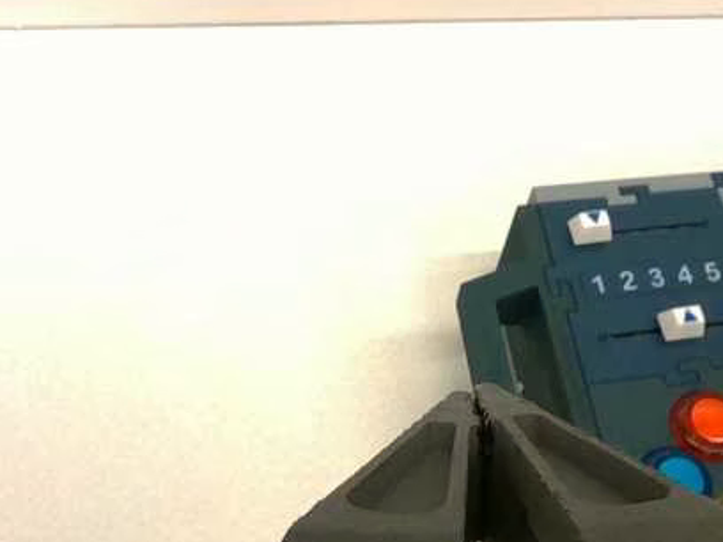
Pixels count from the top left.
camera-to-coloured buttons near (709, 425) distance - 0.325m
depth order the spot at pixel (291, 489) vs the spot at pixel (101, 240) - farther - The spot at pixel (101, 240)
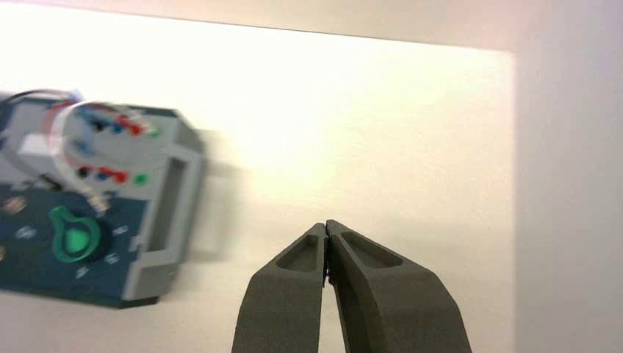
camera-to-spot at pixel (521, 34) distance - 0.450m
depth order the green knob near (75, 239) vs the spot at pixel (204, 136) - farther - The spot at pixel (204, 136)
